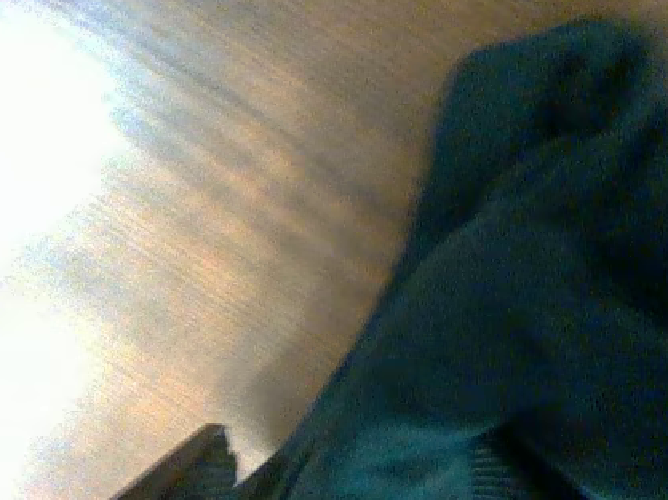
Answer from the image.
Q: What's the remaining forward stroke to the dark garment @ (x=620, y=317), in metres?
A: 0.018 m
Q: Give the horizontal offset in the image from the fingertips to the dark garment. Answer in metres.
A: 0.054 m right
